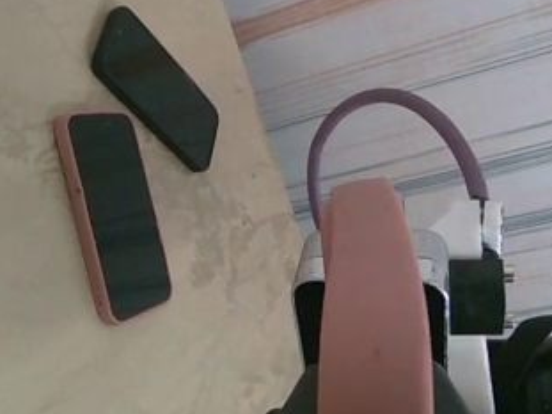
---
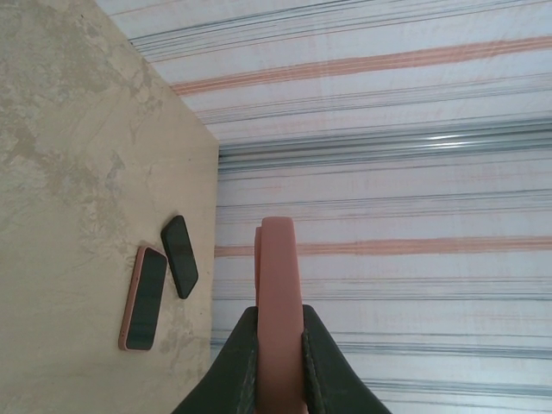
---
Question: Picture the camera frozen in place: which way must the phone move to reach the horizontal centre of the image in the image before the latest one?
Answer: right

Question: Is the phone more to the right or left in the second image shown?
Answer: left

